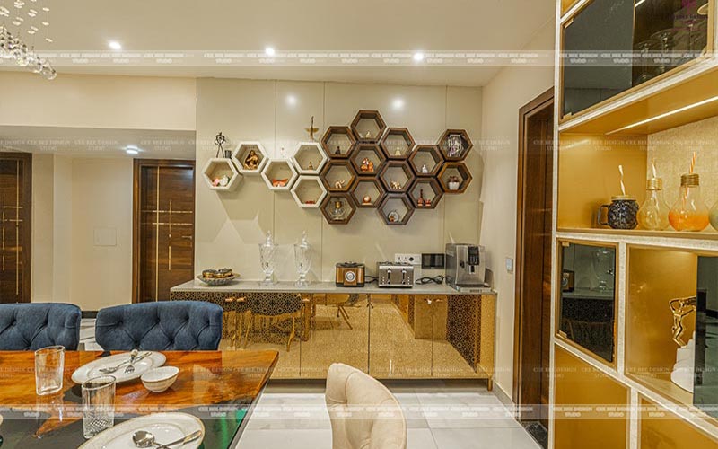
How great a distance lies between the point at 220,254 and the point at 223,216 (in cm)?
33

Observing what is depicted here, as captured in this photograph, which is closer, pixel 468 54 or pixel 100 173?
pixel 468 54

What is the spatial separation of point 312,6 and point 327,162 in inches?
46.3

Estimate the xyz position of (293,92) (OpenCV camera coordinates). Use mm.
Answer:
(-578, -1152, 3168)

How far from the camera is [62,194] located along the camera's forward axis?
4.12m

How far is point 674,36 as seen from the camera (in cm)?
110

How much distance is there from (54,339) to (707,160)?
9.36 ft

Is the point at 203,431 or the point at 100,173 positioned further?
the point at 100,173

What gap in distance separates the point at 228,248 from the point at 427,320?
181 cm

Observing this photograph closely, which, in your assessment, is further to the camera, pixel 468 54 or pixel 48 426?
pixel 468 54

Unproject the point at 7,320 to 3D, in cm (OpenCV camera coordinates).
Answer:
(-176, 48, 181)

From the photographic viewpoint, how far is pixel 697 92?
3.50 ft

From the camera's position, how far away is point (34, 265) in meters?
4.00

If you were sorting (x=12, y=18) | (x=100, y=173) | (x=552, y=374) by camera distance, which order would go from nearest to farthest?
(x=552, y=374) < (x=12, y=18) < (x=100, y=173)

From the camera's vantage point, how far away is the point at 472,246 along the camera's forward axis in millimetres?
2924

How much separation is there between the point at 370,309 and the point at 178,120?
230 cm

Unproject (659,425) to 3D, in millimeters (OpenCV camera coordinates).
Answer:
(958, 640, 1153)

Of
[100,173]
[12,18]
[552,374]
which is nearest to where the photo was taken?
[552,374]

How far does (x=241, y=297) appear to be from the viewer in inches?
110

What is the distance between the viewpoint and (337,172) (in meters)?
3.22

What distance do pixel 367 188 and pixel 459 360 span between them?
5.35ft

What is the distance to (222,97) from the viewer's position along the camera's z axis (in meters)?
3.16

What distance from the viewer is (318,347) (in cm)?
284
